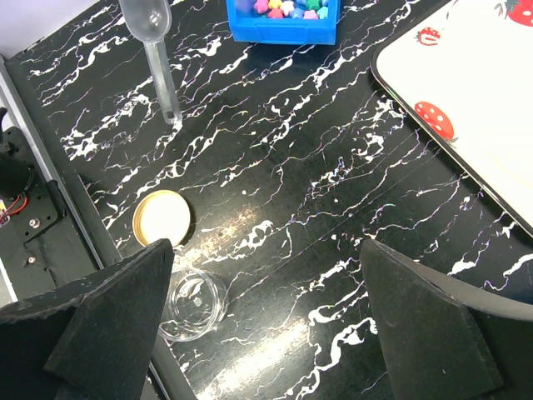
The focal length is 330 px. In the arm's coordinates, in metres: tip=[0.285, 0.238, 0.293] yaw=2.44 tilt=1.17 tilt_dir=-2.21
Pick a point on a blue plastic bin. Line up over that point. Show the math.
Blue plastic bin: pixel (248, 28)
Spot straight below the gripper: (299, 283)
Offset right in the image ≈ -0.059 m
Offset up in the image ≈ 0.353 m
Image right, in the arm's axes = (cos(yaw), sin(yaw)) = (cos(2.44), sin(2.44)) = (-0.764, 0.645)
Image up, in the arm's axes = (-sin(yaw), cos(yaw)) = (-0.645, -0.764)
Move = offset right × image right + offset up × image up = -0.059 × (-0.764, 0.645) + 0.353 × (-0.645, -0.764) = (-0.183, -0.308) m
New position = tip + move = (0.285, 0.238) + (-0.183, -0.308) = (0.102, -0.070) m
Distance to move = √((-0.183)² + (-0.308)²) = 0.358 m
Already lined up (within 0.02 m)? 0.358 ≥ 0.02, so no
